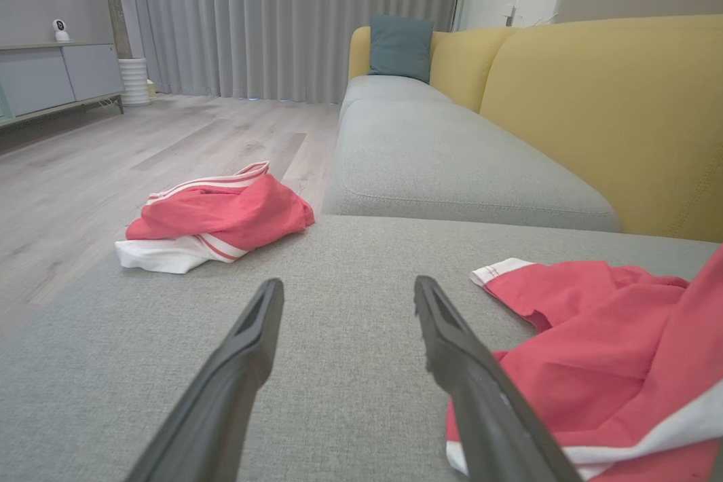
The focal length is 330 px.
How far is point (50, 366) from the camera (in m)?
0.223
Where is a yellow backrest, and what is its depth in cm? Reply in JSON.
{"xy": [641, 97], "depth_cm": 62.5}
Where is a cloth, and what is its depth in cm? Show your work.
Location: (218, 216)
Endpoints: (115, 247), (300, 197)
Span in pixels = √((300 - 115)² + (247 - 197)²) = 192 px
Actual span ≈ 19.5 cm
Distance = focal length × actual span / span in pixels = 330 × 19.5 / 192 = 33.5 cm
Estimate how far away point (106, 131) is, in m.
2.103
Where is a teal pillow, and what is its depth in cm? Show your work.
Location: (399, 34)
Endpoints: (371, 46), (429, 51)
Span in pixels = √((429 - 371)² + (51 - 46)²) = 58 px
Actual span ≈ 43.3 cm
Distance = focal length × actual span / span in pixels = 330 × 43.3 / 58 = 246.4 cm
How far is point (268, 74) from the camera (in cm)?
334.9
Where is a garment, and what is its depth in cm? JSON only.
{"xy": [643, 374], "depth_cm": 18.4}
